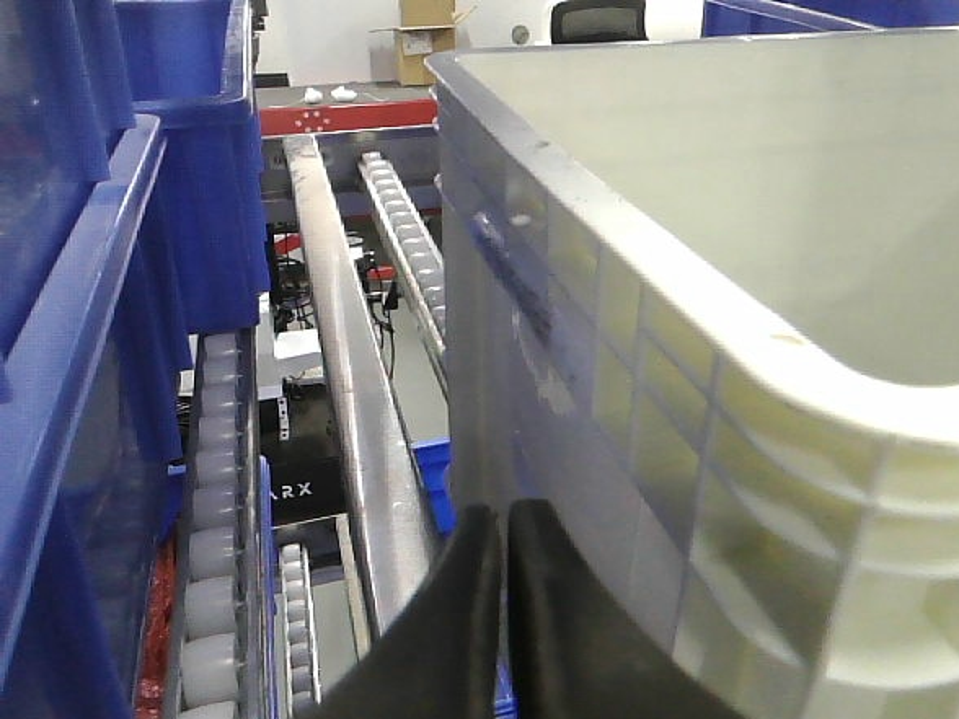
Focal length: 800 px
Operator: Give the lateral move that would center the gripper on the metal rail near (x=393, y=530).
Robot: Left by 1.8 inches.
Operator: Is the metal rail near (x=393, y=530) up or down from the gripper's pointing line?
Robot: Down.
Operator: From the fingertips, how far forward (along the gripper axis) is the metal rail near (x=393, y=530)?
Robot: Approx. 8.3 inches.
